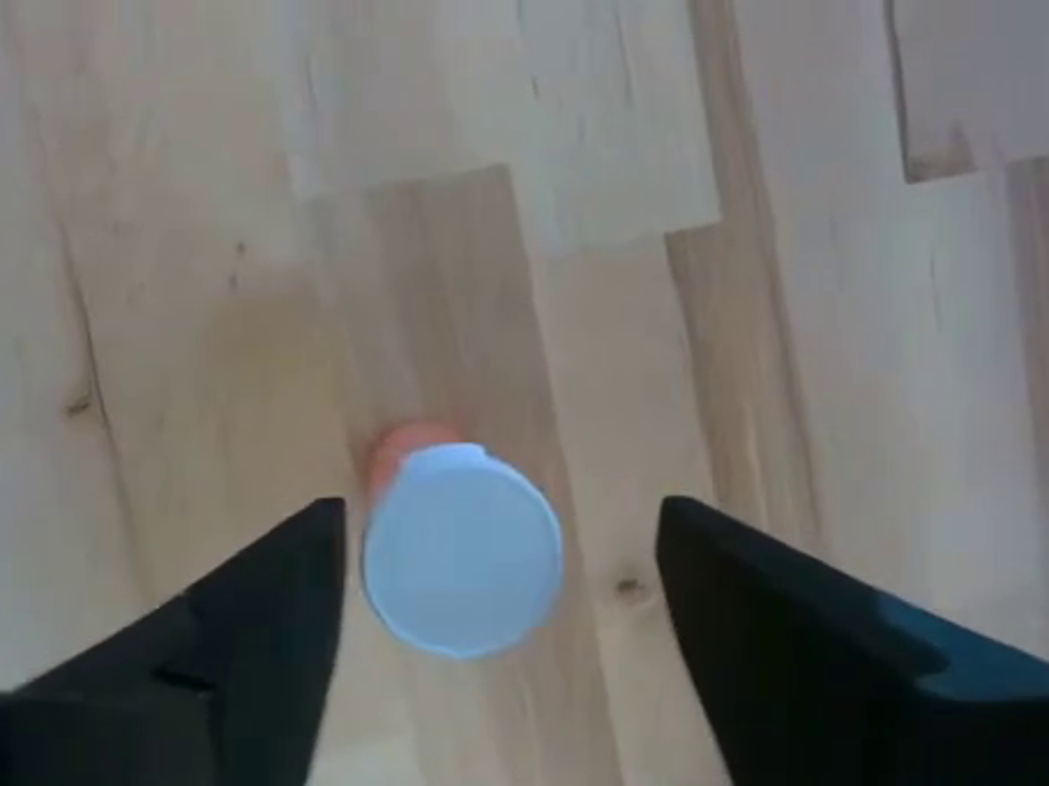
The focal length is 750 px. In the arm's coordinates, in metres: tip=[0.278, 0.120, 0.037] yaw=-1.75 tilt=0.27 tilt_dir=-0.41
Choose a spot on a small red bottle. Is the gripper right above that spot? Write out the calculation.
Small red bottle: at (459, 549)
Spot straight below the gripper: (521, 538)
Offset right in the image ~ -0.009 m
Offset up in the image ~ 0.001 m
Image right, in the arm's axes = (cos(yaw), sin(yaw)) = (cos(-1.75), sin(-1.75)) = (-0.178, -0.984)
Image up, in the arm's axes = (-sin(yaw), cos(yaw)) = (0.984, -0.178)
Move = offset right * image right + offset up * image up = -0.009 * (-0.178, -0.984) + 0.001 * (0.984, -0.178) = (0.003, 0.009) m
New position = tip + move = (0.278, 0.120) + (0.003, 0.009) = (0.281, 0.129) m
Length of the move = sqrt(0.003**2 + 0.009**2) = 0.009 m
Lined up (within 0.02 m)? 0.009 < 0.02, so yes
